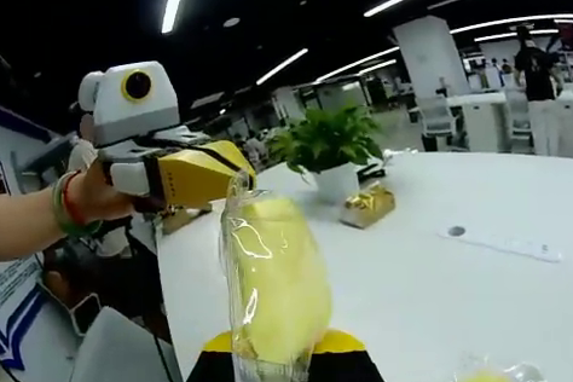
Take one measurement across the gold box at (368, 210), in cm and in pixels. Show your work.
Actual size ≈ 8.6 cm
Edge pixels: (358, 193), (375, 221)
Apparent size = √((375 - 358)² + (221 - 193)²) = 33 px
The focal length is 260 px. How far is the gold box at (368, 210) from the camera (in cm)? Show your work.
Depth = focal length × actual size / apparent size = 260 × 8.6 / 33 = 67.8 cm
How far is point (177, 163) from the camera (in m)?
0.121
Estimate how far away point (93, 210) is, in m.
0.201
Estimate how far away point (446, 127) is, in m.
2.655
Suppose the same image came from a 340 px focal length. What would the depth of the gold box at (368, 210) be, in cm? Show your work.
Depth = focal length × actual size / apparent size = 340 × 8.6 / 33 = 88.6 cm
